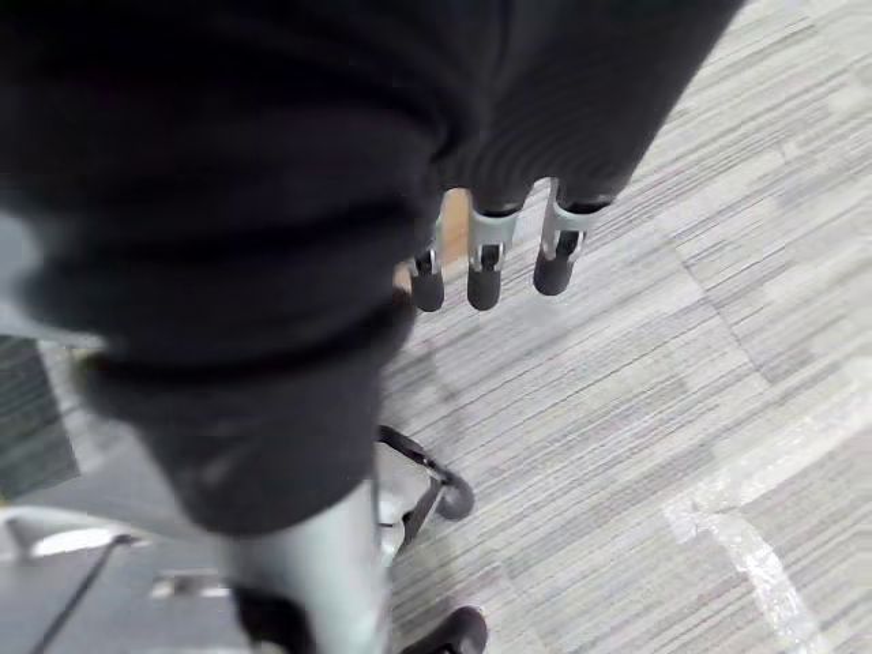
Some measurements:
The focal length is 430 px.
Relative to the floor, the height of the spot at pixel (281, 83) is 61.4 cm.
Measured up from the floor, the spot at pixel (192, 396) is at 58.7 cm.
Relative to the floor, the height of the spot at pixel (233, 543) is 51.8 cm.
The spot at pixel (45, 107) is 61.7 cm above the floor.
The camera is 65.1 cm above the floor.
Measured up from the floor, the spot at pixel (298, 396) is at 58.1 cm.
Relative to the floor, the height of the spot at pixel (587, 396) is 0.0 cm.
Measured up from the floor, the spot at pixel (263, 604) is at 50.0 cm.
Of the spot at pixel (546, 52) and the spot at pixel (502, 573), the spot at pixel (502, 573) is lower.
